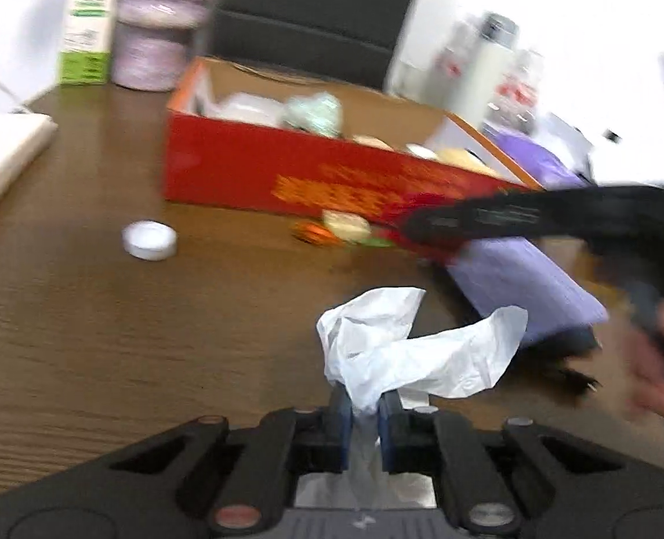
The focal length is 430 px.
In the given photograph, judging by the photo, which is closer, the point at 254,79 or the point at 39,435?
the point at 39,435

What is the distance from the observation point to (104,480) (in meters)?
0.063

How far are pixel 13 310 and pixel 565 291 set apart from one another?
13.93 inches

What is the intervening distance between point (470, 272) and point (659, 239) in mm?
175

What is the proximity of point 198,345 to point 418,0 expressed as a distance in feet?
2.148

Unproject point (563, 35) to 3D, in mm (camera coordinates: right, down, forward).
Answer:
(430, -454, 653)

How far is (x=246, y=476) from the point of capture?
0.071 meters

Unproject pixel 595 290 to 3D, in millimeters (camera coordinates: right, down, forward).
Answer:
(275, 20, 395)

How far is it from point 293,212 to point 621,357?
30.2 cm

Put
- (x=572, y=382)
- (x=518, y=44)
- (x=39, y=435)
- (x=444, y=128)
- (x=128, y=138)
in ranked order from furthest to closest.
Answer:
1. (x=518, y=44)
2. (x=444, y=128)
3. (x=128, y=138)
4. (x=572, y=382)
5. (x=39, y=435)

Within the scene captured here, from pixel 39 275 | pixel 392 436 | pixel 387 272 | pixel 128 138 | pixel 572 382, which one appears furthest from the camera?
pixel 128 138

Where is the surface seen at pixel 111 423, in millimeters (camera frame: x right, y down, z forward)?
(-97, 66, 162)

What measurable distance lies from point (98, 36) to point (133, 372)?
534 mm

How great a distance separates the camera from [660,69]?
0.698m

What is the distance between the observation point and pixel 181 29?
0.500 m

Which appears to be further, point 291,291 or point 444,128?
point 444,128

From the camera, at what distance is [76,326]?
19.8 cm

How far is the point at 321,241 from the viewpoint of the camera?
0.314m

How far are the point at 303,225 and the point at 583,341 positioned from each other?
8.67 inches

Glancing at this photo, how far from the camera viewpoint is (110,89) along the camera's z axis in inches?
20.09

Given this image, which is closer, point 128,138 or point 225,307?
point 225,307

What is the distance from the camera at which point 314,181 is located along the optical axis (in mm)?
324

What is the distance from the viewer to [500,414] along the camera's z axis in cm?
22.3
